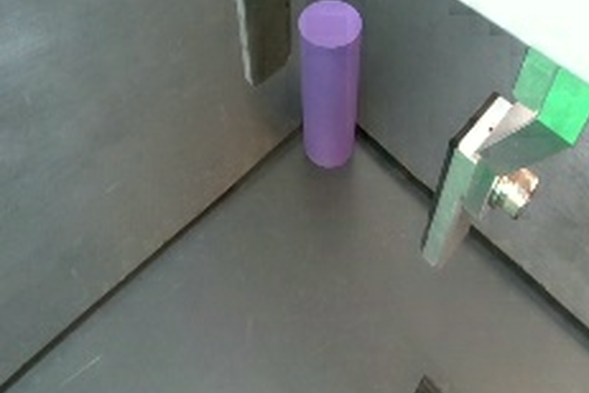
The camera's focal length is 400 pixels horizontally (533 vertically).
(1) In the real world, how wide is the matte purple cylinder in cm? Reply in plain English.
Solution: I'd estimate 4.6 centimeters.
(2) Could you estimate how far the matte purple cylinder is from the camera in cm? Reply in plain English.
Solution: 31.9 centimeters or so.
